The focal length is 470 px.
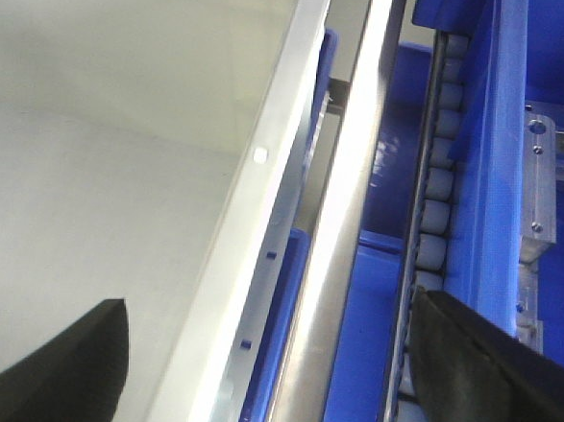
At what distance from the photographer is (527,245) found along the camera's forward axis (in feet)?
1.253

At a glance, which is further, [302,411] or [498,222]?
[302,411]

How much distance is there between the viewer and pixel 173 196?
0.410m

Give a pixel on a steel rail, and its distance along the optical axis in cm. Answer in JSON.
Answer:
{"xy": [352, 208], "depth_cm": 42.1}

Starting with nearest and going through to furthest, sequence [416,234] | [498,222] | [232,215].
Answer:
[232,215] < [498,222] < [416,234]

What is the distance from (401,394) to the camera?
0.380 metres

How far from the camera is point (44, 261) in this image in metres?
0.390

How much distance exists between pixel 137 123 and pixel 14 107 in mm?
128

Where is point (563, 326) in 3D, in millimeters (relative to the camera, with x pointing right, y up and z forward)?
(222, -91, 383)

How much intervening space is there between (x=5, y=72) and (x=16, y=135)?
2.56 inches

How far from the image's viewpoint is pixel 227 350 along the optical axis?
0.157m

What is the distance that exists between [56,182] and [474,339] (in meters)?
0.399

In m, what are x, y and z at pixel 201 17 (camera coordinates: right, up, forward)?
(-0.047, 0.114, 0.278)

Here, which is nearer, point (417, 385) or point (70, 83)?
point (417, 385)

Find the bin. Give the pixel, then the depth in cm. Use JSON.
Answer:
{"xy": [112, 131], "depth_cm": 43.2}

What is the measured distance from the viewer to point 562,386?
0.079 m

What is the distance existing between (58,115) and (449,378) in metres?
0.430

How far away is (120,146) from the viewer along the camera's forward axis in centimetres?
42.7

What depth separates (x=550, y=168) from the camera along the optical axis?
15.78 inches
